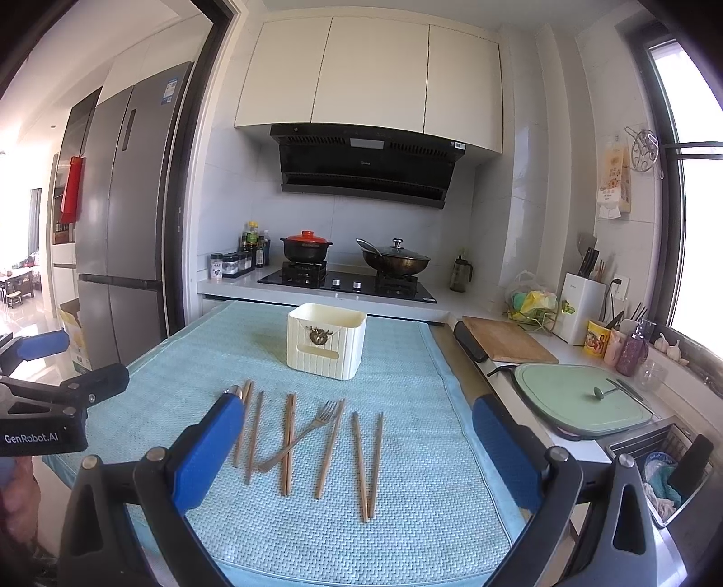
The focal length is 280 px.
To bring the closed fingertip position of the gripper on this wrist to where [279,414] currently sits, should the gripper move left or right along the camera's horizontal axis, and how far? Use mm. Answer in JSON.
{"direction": "left", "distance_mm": 137}

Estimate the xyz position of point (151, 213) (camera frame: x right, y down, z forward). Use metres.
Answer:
(-0.863, -0.415, 0.873)

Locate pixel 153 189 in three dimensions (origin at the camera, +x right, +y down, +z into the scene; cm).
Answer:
(-85.1, -51.5, 84.3)

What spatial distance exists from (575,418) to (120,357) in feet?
6.01

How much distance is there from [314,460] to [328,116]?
122.5cm

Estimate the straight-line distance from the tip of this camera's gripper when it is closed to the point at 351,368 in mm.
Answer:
466

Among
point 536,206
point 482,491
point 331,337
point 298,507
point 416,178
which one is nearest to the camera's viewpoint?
point 298,507

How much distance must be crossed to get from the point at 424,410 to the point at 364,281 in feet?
2.90

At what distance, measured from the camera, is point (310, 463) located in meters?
0.35

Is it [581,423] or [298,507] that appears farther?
[581,423]

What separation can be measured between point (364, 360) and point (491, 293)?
72.1 centimetres

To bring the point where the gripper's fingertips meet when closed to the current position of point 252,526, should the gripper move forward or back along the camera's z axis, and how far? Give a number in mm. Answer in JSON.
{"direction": "forward", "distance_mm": 102}

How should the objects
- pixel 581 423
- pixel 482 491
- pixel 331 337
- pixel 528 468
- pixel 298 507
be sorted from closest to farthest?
pixel 528 468 → pixel 298 507 → pixel 482 491 → pixel 581 423 → pixel 331 337

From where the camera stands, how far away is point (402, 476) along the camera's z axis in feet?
1.14

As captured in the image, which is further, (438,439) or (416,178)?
(416,178)

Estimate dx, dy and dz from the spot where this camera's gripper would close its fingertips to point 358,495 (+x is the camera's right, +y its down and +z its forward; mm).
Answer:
(0, 203, 178)

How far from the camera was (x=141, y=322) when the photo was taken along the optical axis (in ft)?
3.32

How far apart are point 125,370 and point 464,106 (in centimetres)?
139.6

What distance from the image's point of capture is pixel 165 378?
0.47 m

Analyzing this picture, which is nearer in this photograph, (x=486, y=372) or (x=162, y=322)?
(x=486, y=372)

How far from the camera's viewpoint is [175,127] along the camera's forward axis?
0.75m

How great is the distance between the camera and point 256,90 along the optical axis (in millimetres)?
929

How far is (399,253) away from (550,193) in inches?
28.92

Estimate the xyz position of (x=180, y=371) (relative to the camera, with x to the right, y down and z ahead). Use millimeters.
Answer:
(-387, 129, 512)

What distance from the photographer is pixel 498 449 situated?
3.38 inches

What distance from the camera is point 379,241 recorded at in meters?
1.49

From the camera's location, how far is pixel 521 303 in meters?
0.91
